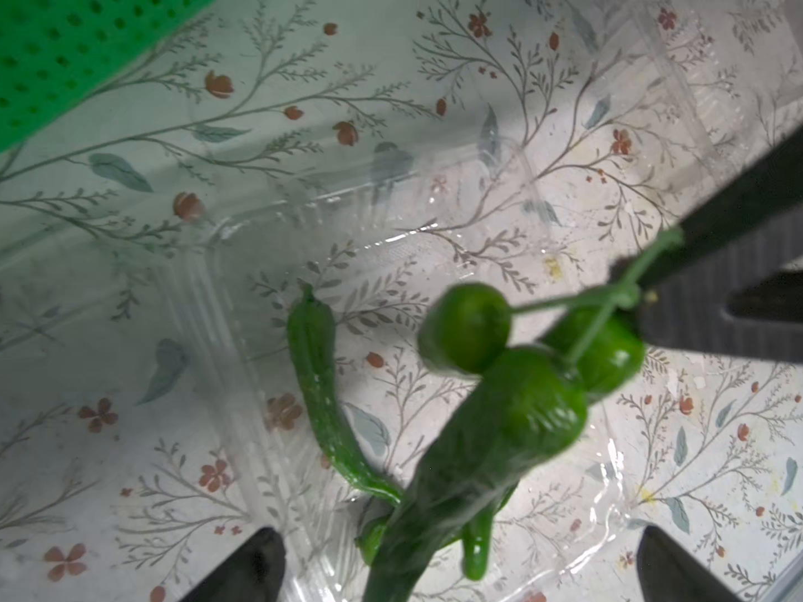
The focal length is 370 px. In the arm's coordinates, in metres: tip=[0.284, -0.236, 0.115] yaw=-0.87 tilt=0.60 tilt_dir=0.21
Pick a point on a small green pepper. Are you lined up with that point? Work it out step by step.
Small green pepper: at (303, 335)
Where the gripper would land, going straight down: (395, 451)
Gap right in the picture ≈ -0.043 m
Gap up in the picture ≈ 0.053 m
Picture right, in the arm's axes = (cos(yaw), sin(yaw)) = (cos(-0.87), sin(-0.87)) = (0.645, -0.764)
Picture up, in the arm's axes = (-sin(yaw), cos(yaw)) = (0.764, 0.645)
Move = gap right × picture right + gap up × picture up = -0.043 × (0.645, -0.764) + 0.053 × (0.764, 0.645) = (0.013, 0.067) m
New position = tip + move = (0.284, -0.236) + (0.013, 0.067) = (0.297, -0.169) m
Distance to move = √(0.013² + 0.067²) = 0.068 m
Lined up (within 0.02 m)? 0.068 ≥ 0.02, so no
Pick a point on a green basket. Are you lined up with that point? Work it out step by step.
Green basket: at (17, 59)
Where the gripper would land, going straight down: (395, 451)
Gap right in the picture ≈ -0.122 m
Gap up in the picture ≈ 0.128 m
Picture right, in the arm's axes = (cos(yaw), sin(yaw)) = (cos(-0.87), sin(-0.87)) = (0.645, -0.764)
Picture up, in the arm's axes = (-sin(yaw), cos(yaw)) = (0.764, 0.645)
Move = gap right × picture right + gap up × picture up = -0.122 × (0.645, -0.764) + 0.128 × (0.764, 0.645) = (0.019, 0.176) m
New position = tip + move = (0.284, -0.236) + (0.019, 0.176) = (0.303, -0.060) m
Distance to move = √(0.019² + 0.176²) = 0.177 m
Lined up (within 0.02 m)? 0.177 ≥ 0.02, so no
